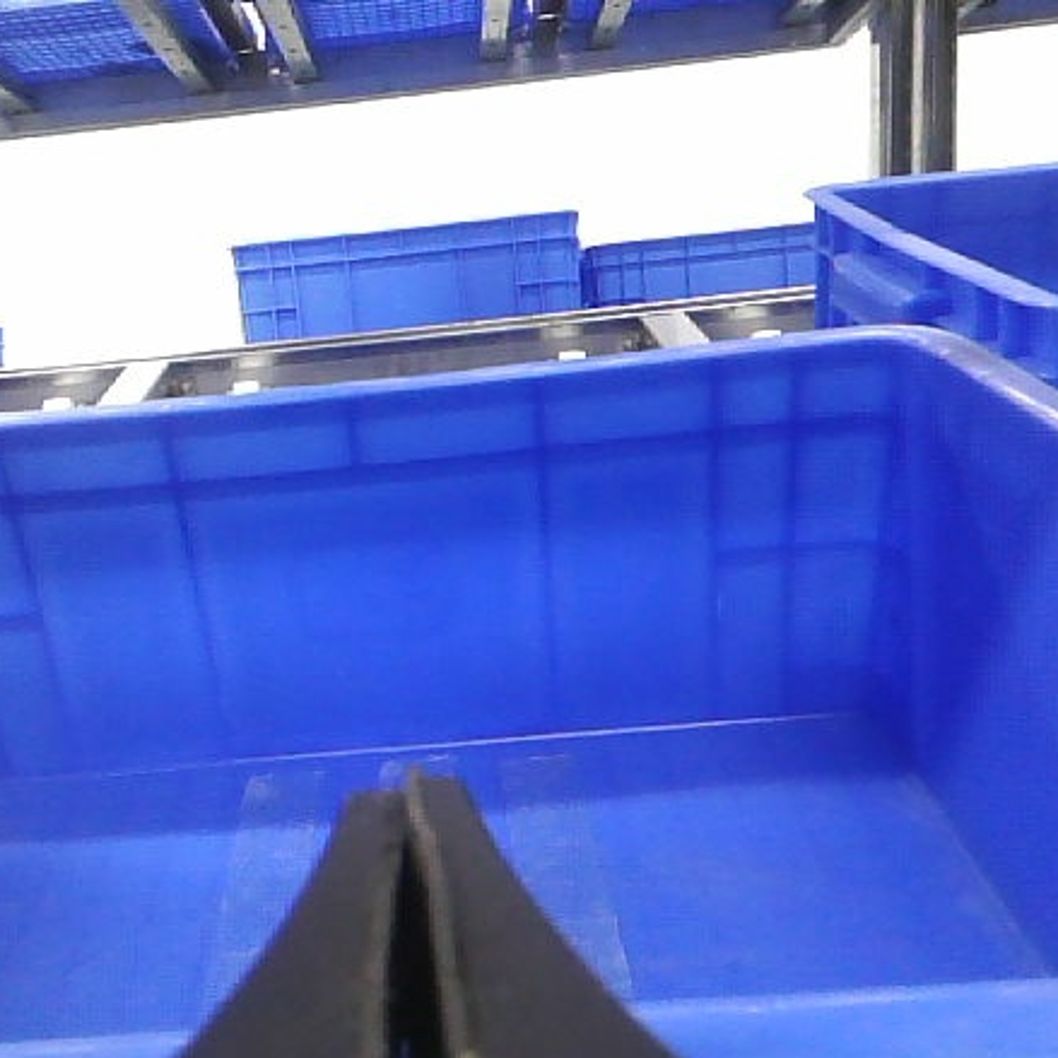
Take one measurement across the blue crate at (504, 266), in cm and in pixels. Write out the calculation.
True size ≈ 42.6 cm
Edge pixels: (243, 294), (578, 259)
Apparent size = √((578 - 243)² + (294 - 259)²) = 337 px
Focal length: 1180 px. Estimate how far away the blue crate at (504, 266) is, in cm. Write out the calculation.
Depth = focal length × true size / apparent size = 1180 × 42.6 / 337 = 149.2 cm
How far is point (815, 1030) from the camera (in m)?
0.172
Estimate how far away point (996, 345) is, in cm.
49.9
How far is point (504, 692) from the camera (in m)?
0.490
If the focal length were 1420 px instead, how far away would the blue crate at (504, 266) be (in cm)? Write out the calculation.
Depth = focal length × true size / apparent size = 1420 × 42.6 / 337 = 179.5 cm
